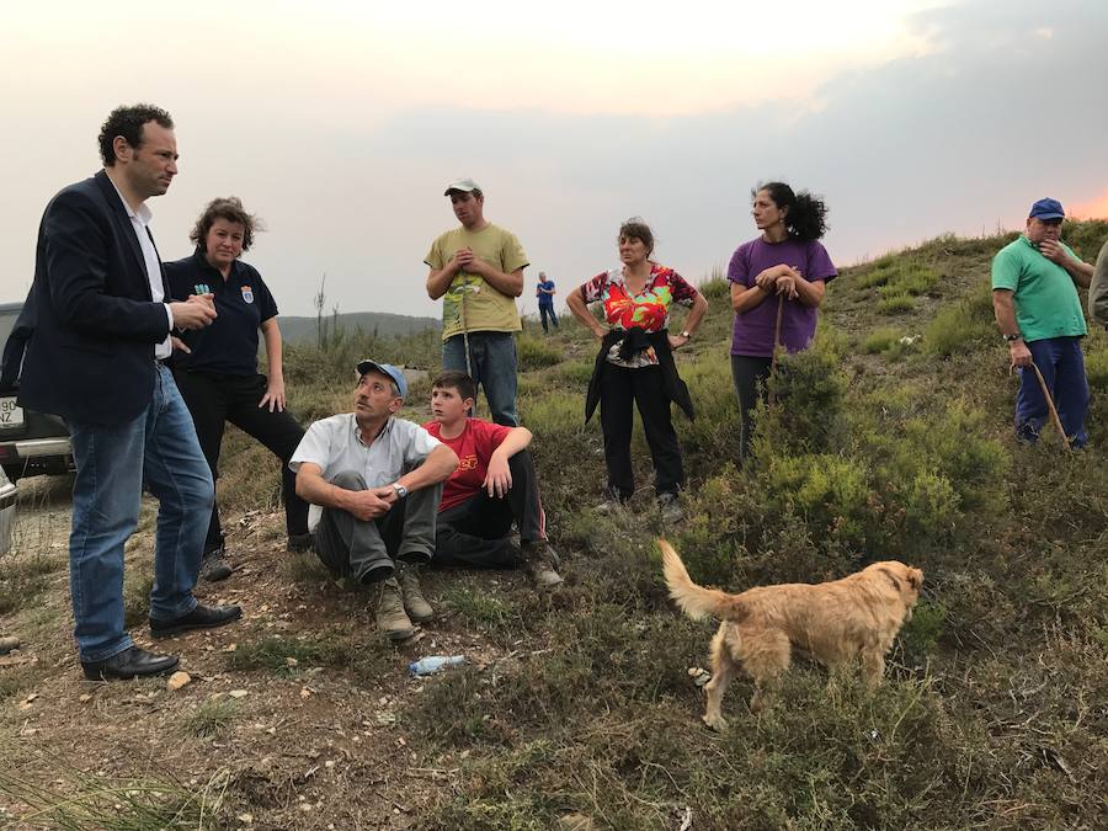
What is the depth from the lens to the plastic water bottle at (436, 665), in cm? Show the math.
Opposite edges: (408, 669), (464, 659)
True size parallel to the image plane ≈ 24.9 cm
Size in pixels = √((464 − 408)² + (669 − 659)²) = 57 px
Focal length ≈ 730 px
Depth = focal length × true size ÷ size in pixels = 730 × 24.9 ÷ 57 = 318.9 cm
